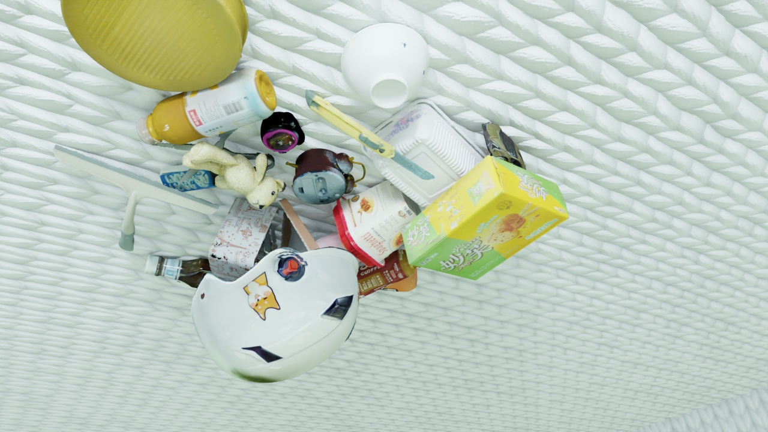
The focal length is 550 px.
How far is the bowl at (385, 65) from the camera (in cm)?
70.8
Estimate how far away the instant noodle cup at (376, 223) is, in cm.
93.0
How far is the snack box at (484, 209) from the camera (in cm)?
85.3
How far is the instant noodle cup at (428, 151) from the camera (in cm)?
83.7
